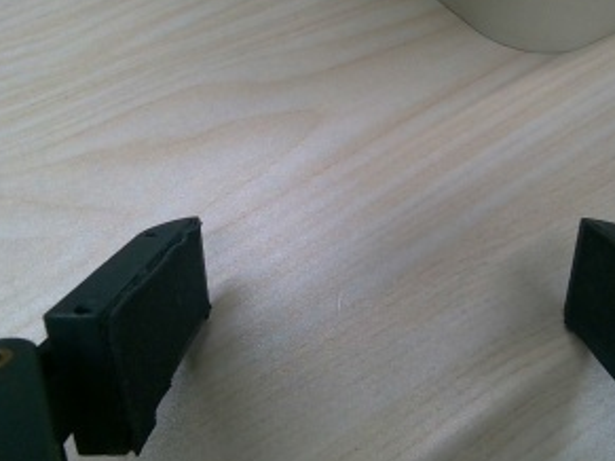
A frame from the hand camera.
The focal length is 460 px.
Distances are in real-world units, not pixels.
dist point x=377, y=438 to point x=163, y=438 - 4 centimeters
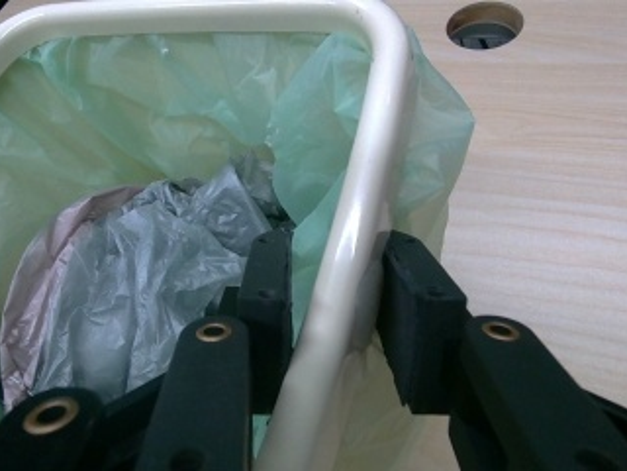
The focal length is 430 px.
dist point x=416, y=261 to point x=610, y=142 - 22 centimeters
